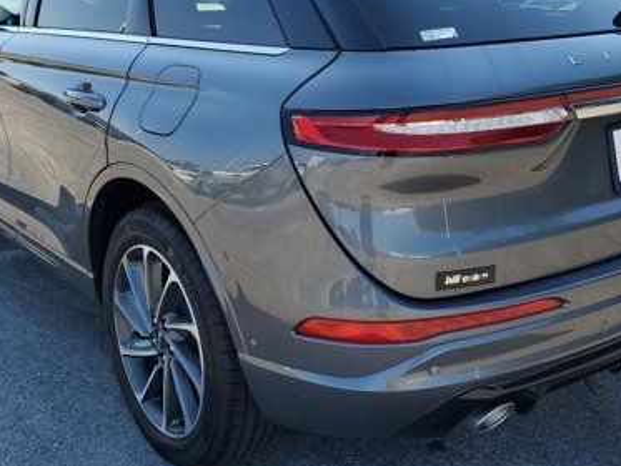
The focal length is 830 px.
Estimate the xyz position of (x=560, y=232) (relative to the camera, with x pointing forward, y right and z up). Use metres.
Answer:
(2.12, 0.64, 0.00)

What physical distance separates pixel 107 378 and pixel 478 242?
75.5 inches

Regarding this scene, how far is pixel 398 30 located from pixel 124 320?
1.51 m

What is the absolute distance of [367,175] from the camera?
1.94m

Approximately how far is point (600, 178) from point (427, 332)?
63 cm

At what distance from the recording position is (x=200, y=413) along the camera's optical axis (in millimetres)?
2575

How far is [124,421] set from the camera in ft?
10.1

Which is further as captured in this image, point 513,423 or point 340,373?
point 513,423

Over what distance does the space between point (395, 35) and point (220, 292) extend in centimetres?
85

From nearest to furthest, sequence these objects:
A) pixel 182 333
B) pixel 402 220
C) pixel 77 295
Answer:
pixel 402 220 → pixel 182 333 → pixel 77 295

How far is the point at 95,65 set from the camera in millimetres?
2871

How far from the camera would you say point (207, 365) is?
2472mm

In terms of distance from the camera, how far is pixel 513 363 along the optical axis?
209cm

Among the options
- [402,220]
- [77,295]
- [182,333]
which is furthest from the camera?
[77,295]

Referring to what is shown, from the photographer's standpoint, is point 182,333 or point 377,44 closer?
point 377,44

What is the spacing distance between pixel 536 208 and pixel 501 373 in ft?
1.37

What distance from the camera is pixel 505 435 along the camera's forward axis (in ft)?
9.56

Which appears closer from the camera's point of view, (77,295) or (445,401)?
(445,401)

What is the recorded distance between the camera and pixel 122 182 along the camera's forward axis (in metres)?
2.77

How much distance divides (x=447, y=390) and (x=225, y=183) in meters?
0.78

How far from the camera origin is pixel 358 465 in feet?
9.16

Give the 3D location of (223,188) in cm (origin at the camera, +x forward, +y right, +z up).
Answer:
(223, -23, 12)

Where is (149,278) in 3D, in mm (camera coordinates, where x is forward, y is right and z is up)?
(2788, -532, -149)
